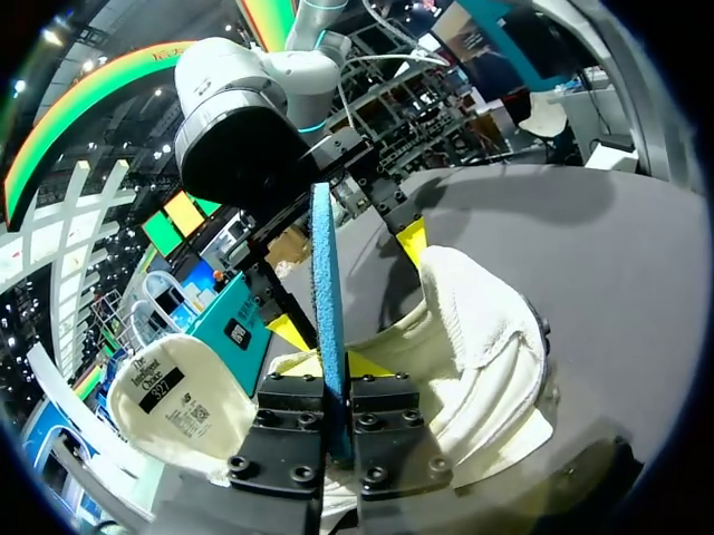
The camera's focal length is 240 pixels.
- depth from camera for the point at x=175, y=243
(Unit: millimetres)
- Estimated at 5688 millimetres.
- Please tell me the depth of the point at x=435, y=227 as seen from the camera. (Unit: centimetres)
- The camera is 37.5 centimetres from the point at x=435, y=227.
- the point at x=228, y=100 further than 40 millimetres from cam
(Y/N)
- Y.
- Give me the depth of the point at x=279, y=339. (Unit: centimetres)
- Estimated at 45.1 centimetres.
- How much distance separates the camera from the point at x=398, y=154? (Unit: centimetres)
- 209.5 centimetres, roughly.
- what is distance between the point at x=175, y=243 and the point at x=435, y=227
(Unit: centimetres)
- Close to 754.9 centimetres.
